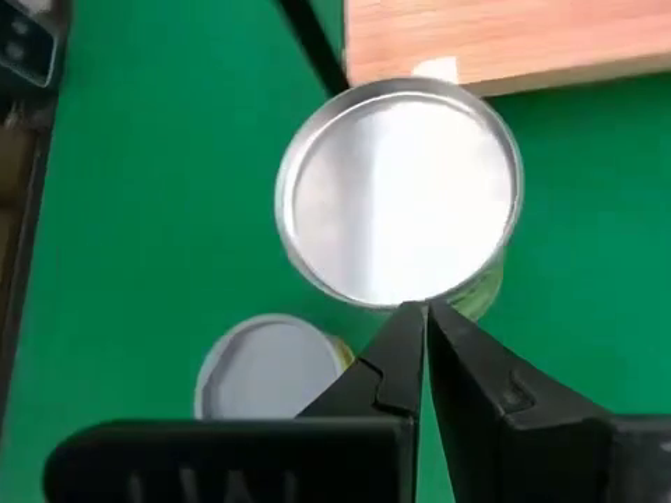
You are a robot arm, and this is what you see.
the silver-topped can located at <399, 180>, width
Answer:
approx. 70 mm
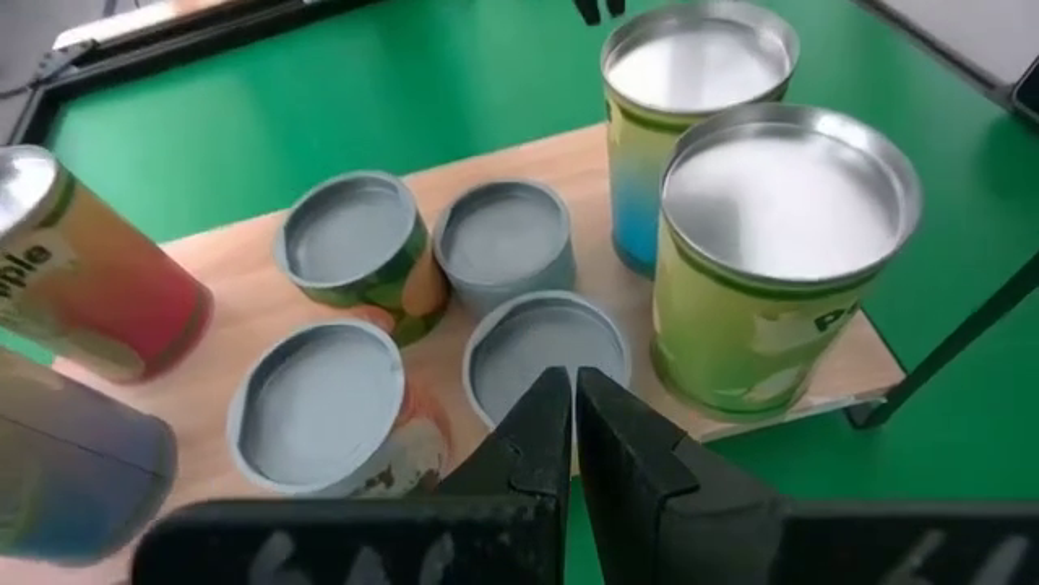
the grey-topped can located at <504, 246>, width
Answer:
approx. 62 mm
